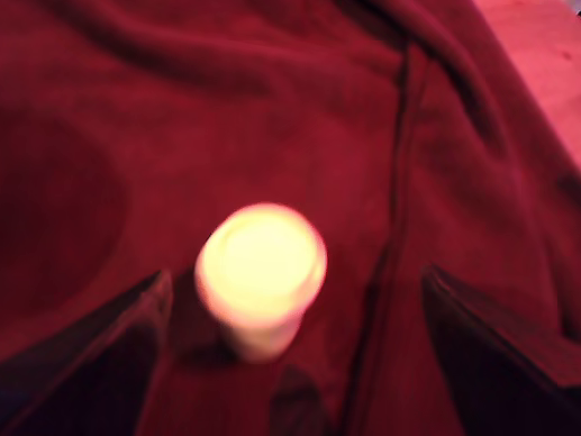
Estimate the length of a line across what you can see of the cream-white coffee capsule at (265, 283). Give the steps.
True size ~ 3.5 cm
Edge pixels: (202, 248), (308, 307)
Apparent size = sqrt((308 - 202)**2 + (307 - 248)**2) = 121 px
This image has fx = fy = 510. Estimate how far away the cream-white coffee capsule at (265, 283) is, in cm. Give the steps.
Depth = focal length * true size / apparent size = 510 * 3.5 / 121 = 14.8 cm
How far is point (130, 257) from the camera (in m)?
0.175
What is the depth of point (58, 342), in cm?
9.1
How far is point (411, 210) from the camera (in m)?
0.217
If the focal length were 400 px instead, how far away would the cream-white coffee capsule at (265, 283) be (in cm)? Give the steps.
Depth = focal length * true size / apparent size = 400 * 3.5 / 121 = 11.6 cm
